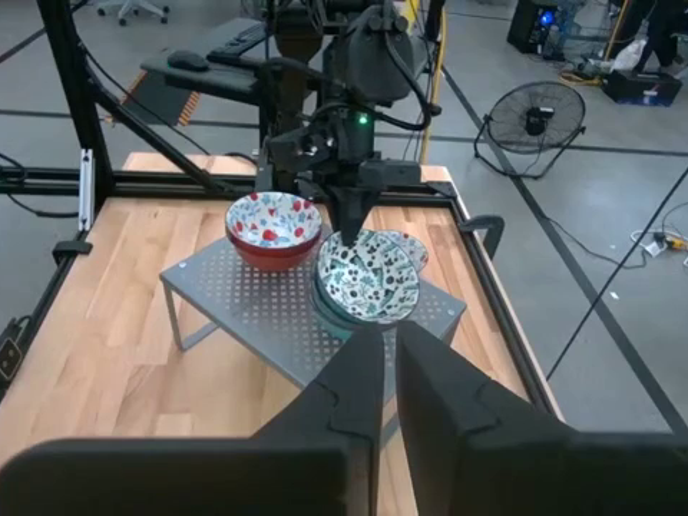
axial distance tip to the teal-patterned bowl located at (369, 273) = 372 mm
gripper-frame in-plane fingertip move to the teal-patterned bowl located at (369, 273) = right: 12 mm, down: 134 mm
